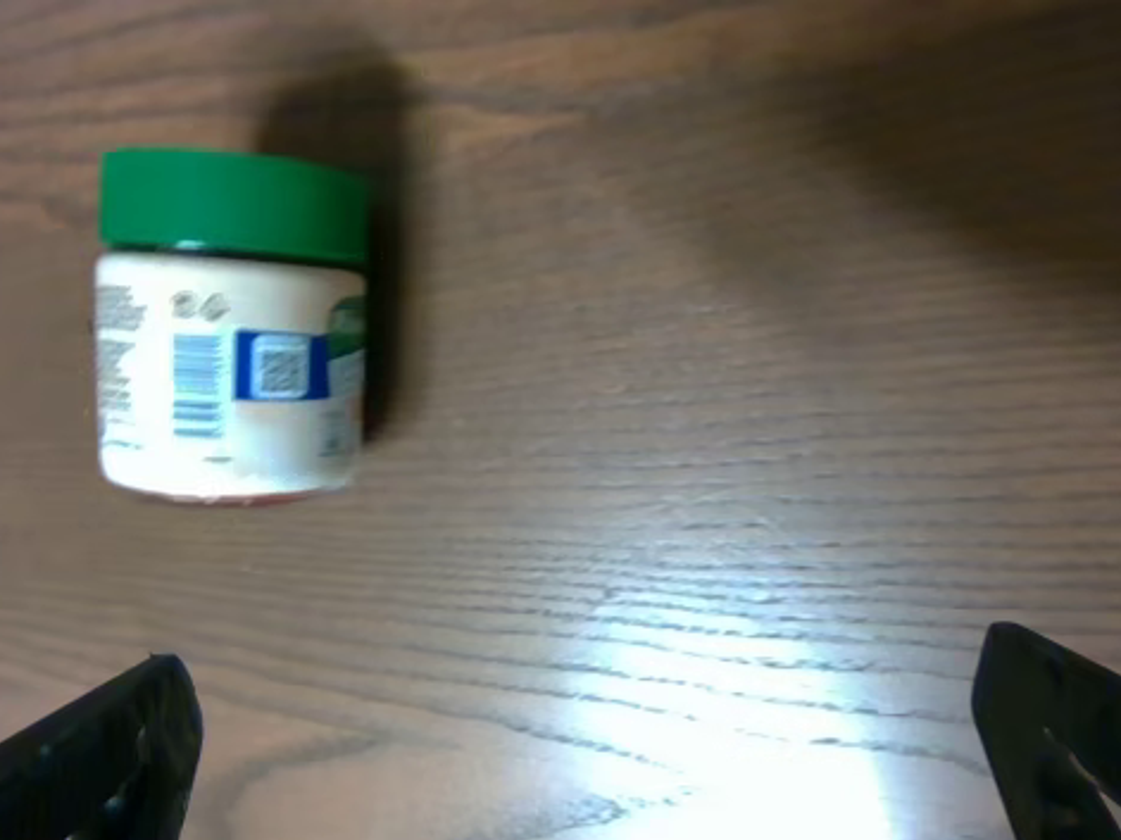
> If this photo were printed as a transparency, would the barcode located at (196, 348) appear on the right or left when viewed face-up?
left
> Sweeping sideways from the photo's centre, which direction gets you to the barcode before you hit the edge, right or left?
left
